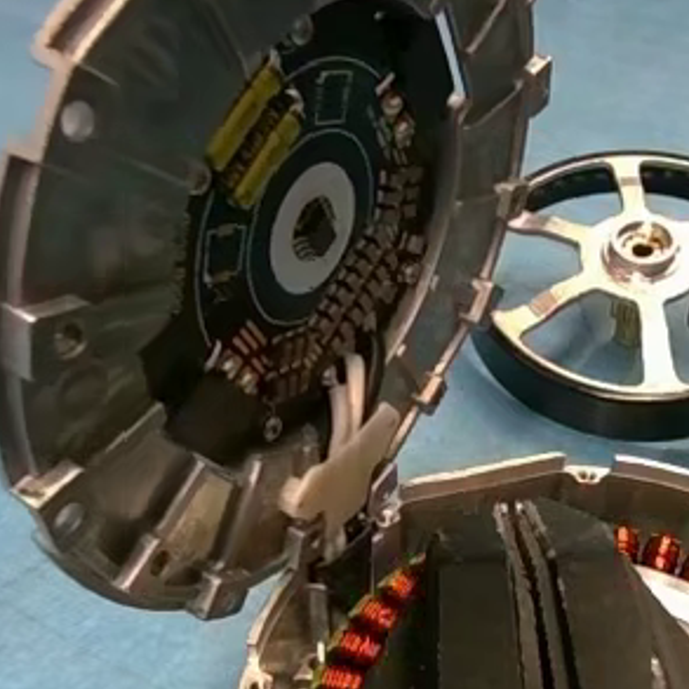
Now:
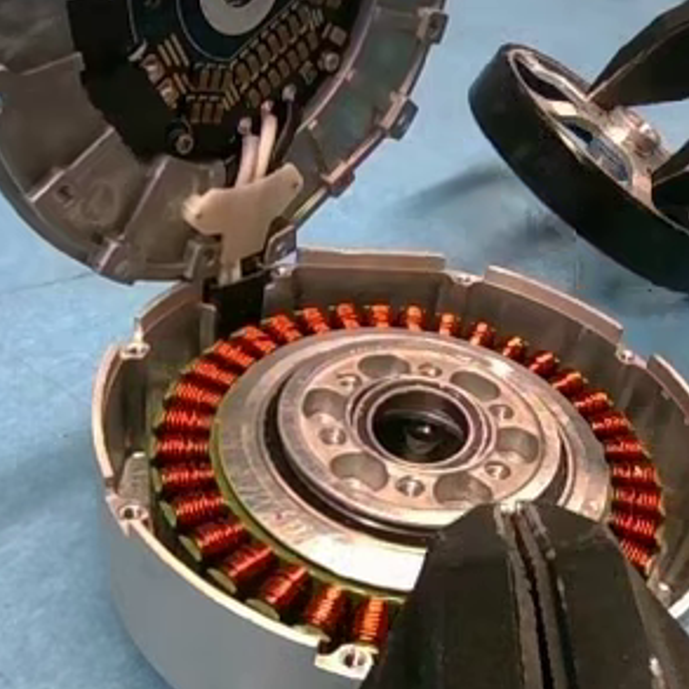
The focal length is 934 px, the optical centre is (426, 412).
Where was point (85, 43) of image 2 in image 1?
[160, 378]
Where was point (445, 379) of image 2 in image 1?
hidden
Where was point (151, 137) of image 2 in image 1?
[238, 439]
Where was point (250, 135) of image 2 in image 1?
[337, 384]
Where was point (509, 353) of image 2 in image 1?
[663, 564]
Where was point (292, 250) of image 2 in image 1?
[394, 487]
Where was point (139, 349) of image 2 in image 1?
[261, 684]
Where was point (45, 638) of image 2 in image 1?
out of view
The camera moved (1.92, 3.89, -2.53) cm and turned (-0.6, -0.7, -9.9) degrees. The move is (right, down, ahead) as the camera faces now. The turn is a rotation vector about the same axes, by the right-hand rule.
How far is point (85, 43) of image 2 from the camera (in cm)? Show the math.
Same point in image 1: (160, 378)
Lens distortion: small
Without the rotation = (160, 378) rotated by (0.6, 0.7, 9.9) degrees = (183, 324)
Shift in y = 324 - 43 = 281 px
Pixels from centre = 324 - 412 = -88 px
Depth = (focal length · move down - pixels from centre · move ahead) / shift = (934 · 3.89 - (-88) · (-2.53)) / 281 = (3633.26 - 222.64) / 281 = 3410.62 / 281 = 12.1 cm
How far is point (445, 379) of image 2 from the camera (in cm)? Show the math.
Same point in image 1: hidden, so can't triangulate
Depth ≈ 15.2 cm
